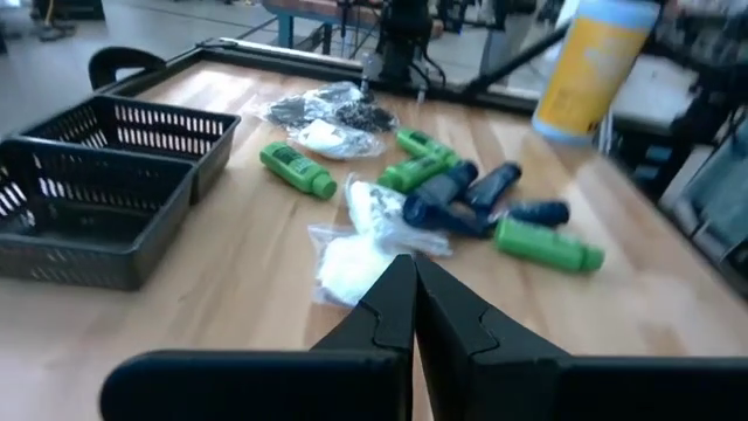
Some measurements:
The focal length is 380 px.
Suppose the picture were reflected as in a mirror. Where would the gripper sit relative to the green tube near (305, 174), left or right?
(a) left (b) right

a

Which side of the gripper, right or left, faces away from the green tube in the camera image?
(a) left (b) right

b

